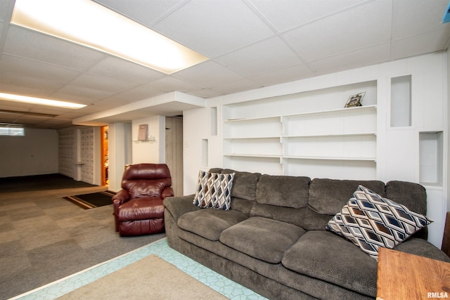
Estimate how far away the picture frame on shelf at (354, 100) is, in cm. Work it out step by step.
Edge pixels: (344, 107), (365, 92)
Actual size ≈ 31.8 cm
Size in the image = sqrt((365 - 344)^2 + (107 - 92)^2) = 26 px
Focal length ≈ 200 px
Distance = focal length * actual size / size in the image = 200 * 31.8 / 26 = 244.6 cm
